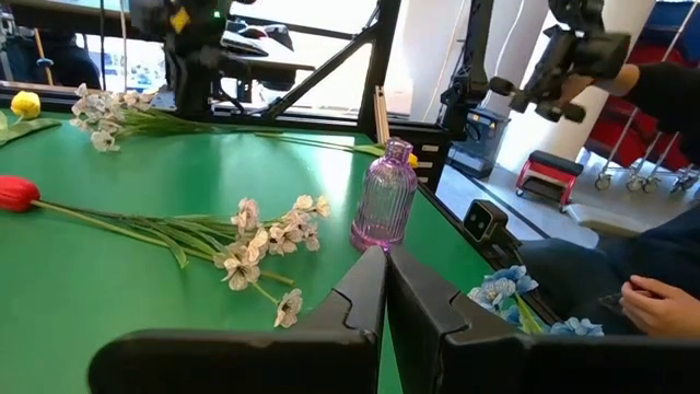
Does the red flower need to be pushed right or left to be horizontally centred in the photo? Return JSON.
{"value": "right"}

Would a person carrying the red flower over to the blossom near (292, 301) have to move it toward the right or the left side of the photo? Return JSON.
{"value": "right"}

moving the gripper 37 cm forward: do the fingertips end up past the blossom? Return JSON.
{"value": true}

quick one: in the image, would the blossom go down or up to get to the red flower? Return JSON.
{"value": "up"}

